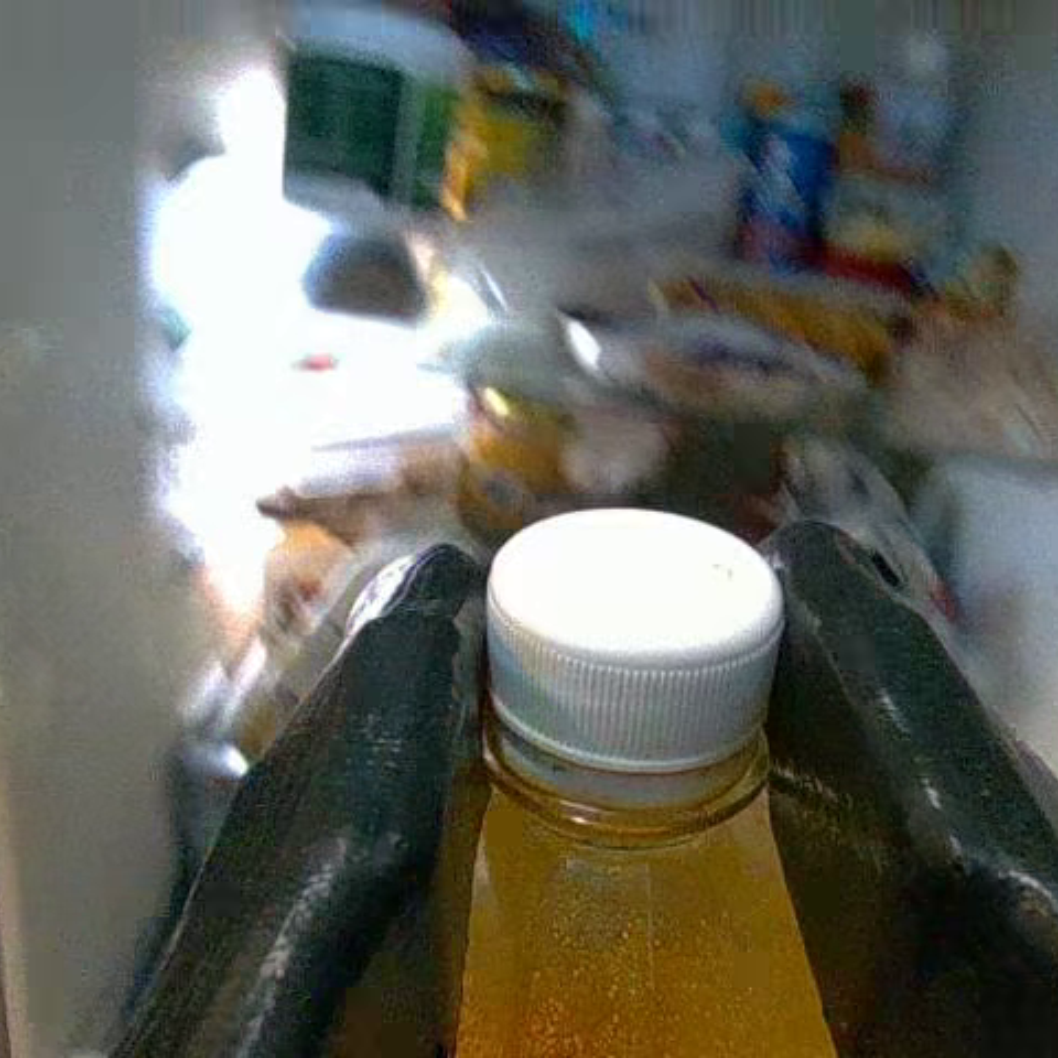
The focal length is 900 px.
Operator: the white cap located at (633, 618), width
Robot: 25 millimetres
